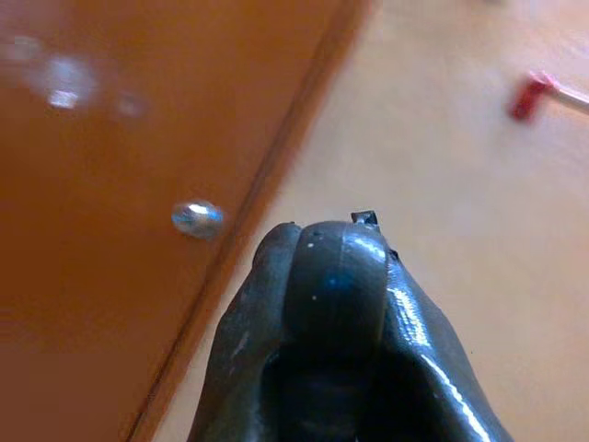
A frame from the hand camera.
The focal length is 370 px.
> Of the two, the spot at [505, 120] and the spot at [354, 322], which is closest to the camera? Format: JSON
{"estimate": "spot at [354, 322]"}
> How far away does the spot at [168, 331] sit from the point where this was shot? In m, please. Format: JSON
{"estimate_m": 0.605}
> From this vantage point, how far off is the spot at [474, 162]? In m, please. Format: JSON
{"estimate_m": 0.539}
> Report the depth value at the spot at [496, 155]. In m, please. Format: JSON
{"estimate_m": 0.535}
